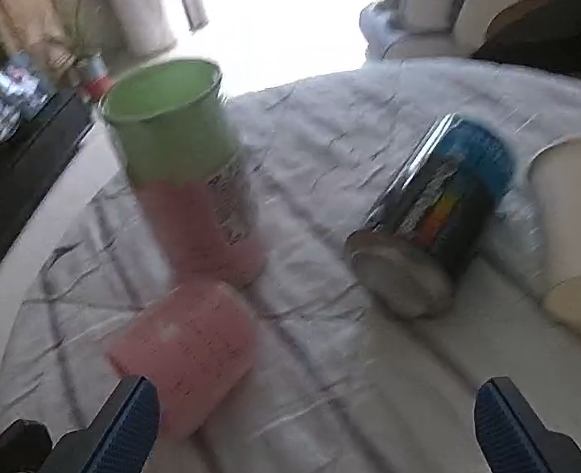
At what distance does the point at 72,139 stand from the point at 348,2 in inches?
61.92

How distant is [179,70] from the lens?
0.832ft

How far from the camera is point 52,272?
0.349m

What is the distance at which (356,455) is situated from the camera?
0.705 feet

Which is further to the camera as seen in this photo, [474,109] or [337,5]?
[337,5]

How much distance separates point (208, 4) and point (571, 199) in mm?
2808

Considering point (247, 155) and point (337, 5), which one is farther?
point (337, 5)

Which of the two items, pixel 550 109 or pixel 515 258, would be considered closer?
pixel 515 258

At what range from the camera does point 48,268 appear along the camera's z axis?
1.160 feet

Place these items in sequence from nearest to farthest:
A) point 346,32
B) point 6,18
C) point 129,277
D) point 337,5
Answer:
point 129,277, point 6,18, point 346,32, point 337,5

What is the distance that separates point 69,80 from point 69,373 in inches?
88.61

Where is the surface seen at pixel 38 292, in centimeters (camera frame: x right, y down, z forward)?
(-19.0, 4.1, 33.7)

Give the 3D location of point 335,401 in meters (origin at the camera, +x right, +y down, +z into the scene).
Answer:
(0.022, 0.082, 0.237)

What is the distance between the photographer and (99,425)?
0.090m

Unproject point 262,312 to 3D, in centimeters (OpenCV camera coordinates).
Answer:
(-1.6, 4.4, 28.6)

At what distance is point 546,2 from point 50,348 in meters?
1.729

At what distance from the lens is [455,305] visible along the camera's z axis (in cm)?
26.1

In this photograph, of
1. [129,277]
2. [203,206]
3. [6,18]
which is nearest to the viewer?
[203,206]

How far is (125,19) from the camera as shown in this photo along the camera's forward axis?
240.5 cm

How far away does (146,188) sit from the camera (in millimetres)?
252

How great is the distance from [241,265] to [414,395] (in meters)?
0.125

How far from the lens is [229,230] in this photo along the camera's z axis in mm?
274

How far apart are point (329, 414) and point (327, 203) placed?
0.502 feet
